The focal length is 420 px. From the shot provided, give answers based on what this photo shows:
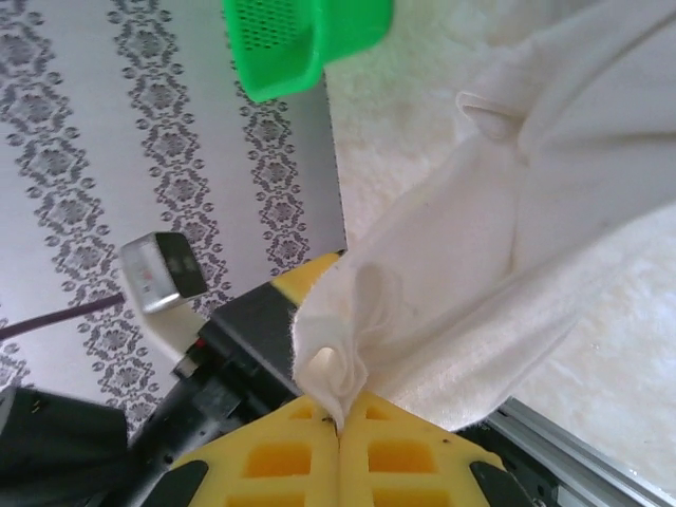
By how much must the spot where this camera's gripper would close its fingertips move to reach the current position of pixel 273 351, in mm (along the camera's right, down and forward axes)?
(-31, 8, 101)

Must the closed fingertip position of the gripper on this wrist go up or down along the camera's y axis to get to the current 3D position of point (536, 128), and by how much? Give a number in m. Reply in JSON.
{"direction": "up", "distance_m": 0.112}

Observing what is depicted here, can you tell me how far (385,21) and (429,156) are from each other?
0.437 ft

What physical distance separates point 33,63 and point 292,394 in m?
0.49

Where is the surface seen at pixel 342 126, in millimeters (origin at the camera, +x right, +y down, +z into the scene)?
(6, -170, 536)

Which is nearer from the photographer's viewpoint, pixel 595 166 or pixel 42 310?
pixel 595 166

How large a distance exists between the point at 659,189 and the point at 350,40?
0.28 meters

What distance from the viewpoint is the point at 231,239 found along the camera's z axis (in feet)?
1.97

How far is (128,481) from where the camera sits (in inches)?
9.06

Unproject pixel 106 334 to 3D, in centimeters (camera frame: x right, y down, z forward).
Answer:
(-30.2, 9.9, 53.6)

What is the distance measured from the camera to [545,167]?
241mm

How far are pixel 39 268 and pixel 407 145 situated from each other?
455 millimetres

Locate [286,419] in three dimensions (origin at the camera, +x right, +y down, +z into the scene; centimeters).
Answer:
(-1.0, 3.0, 7.7)

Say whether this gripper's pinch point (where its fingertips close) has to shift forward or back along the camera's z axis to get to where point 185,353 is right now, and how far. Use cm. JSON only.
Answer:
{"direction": "forward", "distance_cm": 12.2}

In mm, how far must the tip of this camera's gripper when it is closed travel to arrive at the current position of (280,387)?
112

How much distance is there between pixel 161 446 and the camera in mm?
229

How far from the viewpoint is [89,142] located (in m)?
0.49

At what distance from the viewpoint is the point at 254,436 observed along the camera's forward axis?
72mm

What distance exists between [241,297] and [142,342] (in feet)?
1.42

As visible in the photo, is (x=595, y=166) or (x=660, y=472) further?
(x=660, y=472)

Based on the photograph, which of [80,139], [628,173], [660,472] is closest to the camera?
[628,173]

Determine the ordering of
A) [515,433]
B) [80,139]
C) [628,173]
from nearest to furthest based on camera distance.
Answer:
[628,173] → [515,433] → [80,139]

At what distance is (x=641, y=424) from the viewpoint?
0.28 meters

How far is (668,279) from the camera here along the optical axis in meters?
0.24

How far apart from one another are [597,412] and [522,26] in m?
0.28

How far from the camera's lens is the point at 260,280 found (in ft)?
2.09

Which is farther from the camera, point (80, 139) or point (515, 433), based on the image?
point (80, 139)
